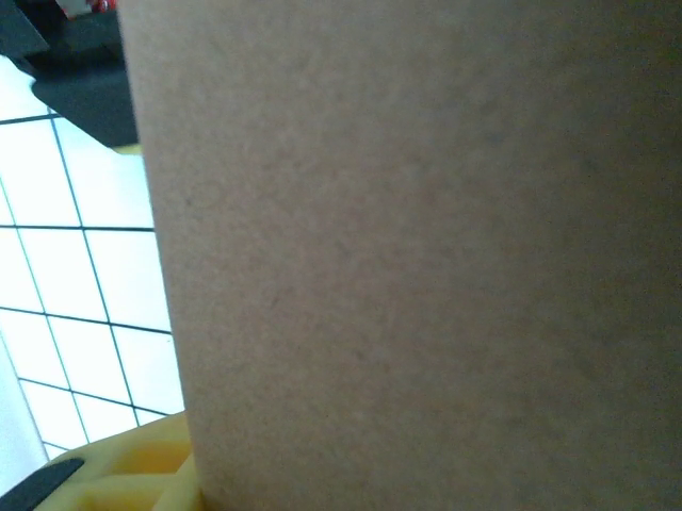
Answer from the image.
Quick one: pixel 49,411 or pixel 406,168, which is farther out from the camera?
pixel 49,411

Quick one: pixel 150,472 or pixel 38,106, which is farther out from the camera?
pixel 38,106

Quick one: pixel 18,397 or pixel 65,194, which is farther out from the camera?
pixel 18,397

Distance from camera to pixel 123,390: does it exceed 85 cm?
no

